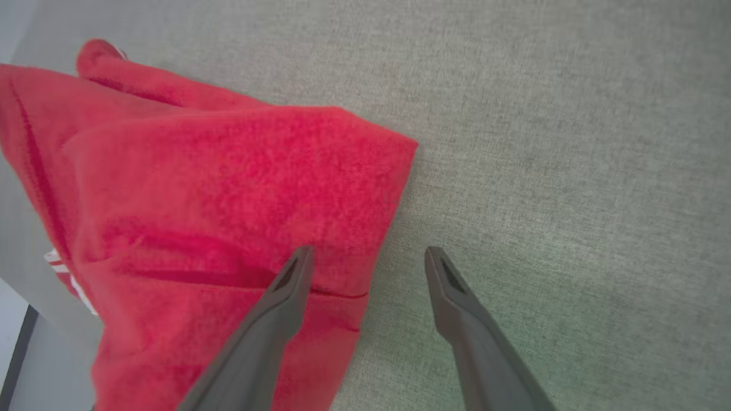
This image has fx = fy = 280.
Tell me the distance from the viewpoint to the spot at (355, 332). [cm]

13.2

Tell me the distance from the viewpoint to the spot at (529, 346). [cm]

11.4

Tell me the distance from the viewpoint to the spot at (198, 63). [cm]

20.2

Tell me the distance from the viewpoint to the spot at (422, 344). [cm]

12.6

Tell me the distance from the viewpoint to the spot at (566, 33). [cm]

13.1

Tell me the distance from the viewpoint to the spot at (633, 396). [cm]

10.1

